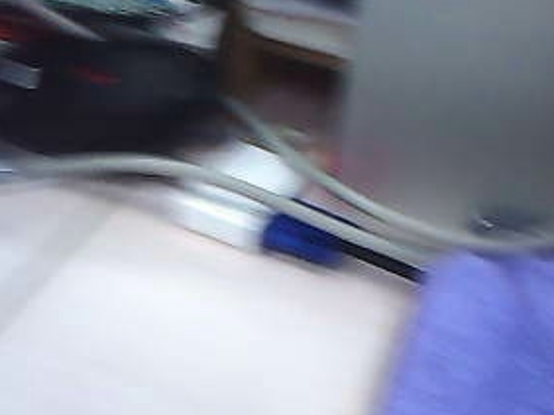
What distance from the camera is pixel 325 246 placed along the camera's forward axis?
39.1 centimetres

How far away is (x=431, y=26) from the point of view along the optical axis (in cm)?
35.4

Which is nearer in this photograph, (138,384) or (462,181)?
(138,384)

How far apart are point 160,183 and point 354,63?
0.12 m

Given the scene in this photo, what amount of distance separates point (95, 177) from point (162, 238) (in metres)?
0.06

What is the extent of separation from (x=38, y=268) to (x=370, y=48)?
0.17 metres

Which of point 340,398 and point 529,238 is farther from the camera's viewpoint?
point 529,238

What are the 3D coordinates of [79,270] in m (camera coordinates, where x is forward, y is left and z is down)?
(0.381, 0.083, 0.027)

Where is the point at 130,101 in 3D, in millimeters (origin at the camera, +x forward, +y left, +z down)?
(418, 67, -48)

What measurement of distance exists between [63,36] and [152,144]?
74 millimetres

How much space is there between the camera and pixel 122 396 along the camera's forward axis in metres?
0.33

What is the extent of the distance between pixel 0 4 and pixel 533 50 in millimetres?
262

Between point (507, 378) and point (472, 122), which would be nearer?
point (507, 378)

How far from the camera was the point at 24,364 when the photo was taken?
1.101 feet

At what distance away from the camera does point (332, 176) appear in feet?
1.35

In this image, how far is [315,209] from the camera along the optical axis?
400 mm

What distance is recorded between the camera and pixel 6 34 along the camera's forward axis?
0.46 meters

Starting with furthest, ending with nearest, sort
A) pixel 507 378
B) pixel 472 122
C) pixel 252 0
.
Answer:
1. pixel 252 0
2. pixel 472 122
3. pixel 507 378

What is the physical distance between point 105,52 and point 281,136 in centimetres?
9.4

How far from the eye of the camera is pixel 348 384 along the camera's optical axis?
0.34 m

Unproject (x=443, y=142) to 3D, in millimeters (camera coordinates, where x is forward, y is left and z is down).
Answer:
(380, -71, -28)

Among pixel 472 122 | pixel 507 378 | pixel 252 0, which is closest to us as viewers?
pixel 507 378

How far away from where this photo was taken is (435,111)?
373 millimetres
